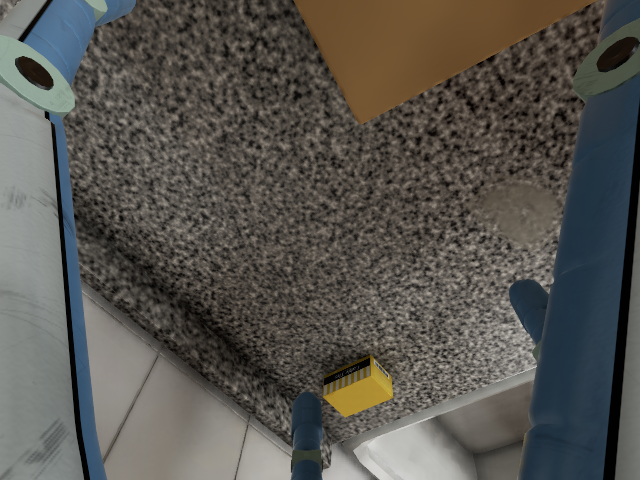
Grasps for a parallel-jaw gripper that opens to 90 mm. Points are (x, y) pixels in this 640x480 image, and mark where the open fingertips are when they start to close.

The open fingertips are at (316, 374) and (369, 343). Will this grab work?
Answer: No

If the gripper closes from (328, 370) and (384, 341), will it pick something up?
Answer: No

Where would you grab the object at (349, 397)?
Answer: [[322, 385], [371, 354]]

